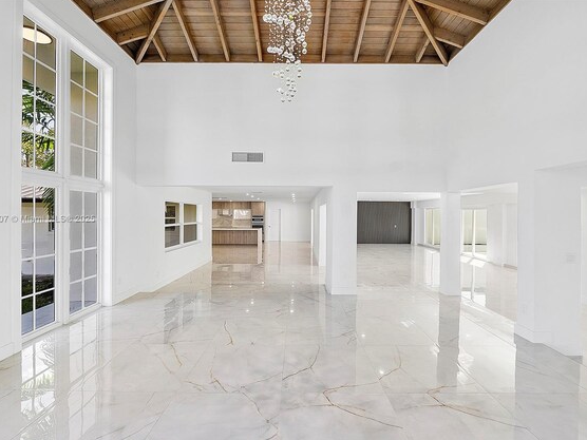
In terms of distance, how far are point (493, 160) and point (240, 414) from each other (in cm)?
492

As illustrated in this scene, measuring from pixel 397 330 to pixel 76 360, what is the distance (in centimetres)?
395

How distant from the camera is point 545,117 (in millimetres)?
4139

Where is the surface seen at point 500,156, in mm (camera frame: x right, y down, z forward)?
(3052, -931, 5030)

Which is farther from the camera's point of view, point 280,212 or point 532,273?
point 280,212

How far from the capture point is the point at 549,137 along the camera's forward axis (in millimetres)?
4077

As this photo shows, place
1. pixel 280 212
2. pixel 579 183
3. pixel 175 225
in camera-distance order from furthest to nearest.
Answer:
pixel 280 212 → pixel 175 225 → pixel 579 183

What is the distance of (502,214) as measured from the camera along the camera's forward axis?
35.6 ft

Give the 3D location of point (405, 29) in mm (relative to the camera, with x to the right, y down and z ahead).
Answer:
(2061, -3497, 6282)

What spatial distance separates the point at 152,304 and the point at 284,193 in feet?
19.4

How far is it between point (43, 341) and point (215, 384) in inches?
104

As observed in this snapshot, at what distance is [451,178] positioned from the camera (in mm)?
6555

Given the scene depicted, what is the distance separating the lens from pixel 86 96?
5.61 metres

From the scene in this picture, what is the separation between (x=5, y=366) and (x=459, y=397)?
4516 mm

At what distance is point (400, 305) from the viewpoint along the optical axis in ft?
20.1

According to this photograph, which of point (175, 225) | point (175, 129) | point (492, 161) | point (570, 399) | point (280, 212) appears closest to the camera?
point (570, 399)

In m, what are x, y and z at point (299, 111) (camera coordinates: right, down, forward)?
(0.12, -2.14, 6.77)

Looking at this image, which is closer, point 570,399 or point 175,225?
point 570,399

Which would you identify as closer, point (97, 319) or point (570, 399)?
point (570, 399)

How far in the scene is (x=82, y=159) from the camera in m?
5.53

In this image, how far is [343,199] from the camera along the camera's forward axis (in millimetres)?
6780

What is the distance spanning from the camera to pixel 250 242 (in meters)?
16.6

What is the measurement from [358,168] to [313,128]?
1.19m
